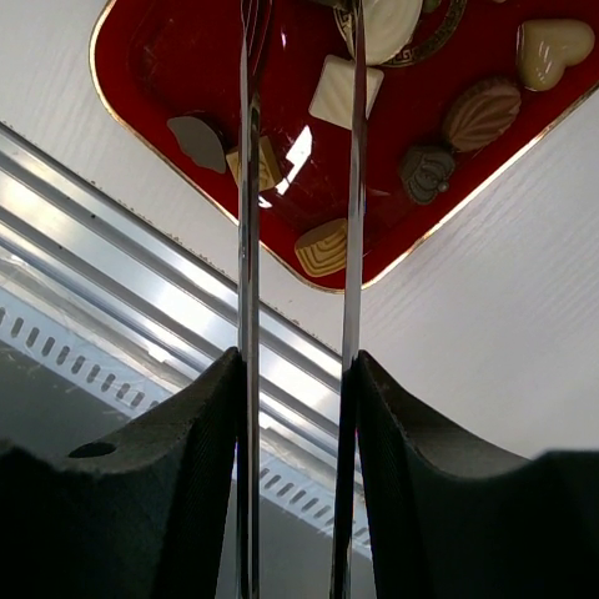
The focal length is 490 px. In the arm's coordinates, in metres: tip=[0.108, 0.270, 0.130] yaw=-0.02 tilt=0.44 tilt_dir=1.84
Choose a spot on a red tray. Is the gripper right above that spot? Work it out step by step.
Red tray: pixel (164, 55)
Going straight down, the gripper lands at: (325, 253)
Gap right in the picture ≈ -0.079 m
Gap up in the picture ≈ 0.083 m
Picture right, in the arm's axes = (cos(yaw), sin(yaw)) = (cos(-0.02), sin(-0.02)) = (1.000, -0.020)
Picture up, in the arm's axes = (-sin(yaw), cos(yaw)) = (0.020, 1.000)
Move = gap right * picture right + gap up * picture up = -0.079 * (1.000, -0.020) + 0.083 * (0.020, 1.000) = (-0.077, 0.085) m
Target = tip + move = (0.108, 0.270) + (-0.077, 0.085) = (0.031, 0.355) m
Distance to move = sqrt((-0.077)^2 + 0.085^2) = 0.115 m
Lined up (within 0.02 m)? 0.115 >= 0.02, so no
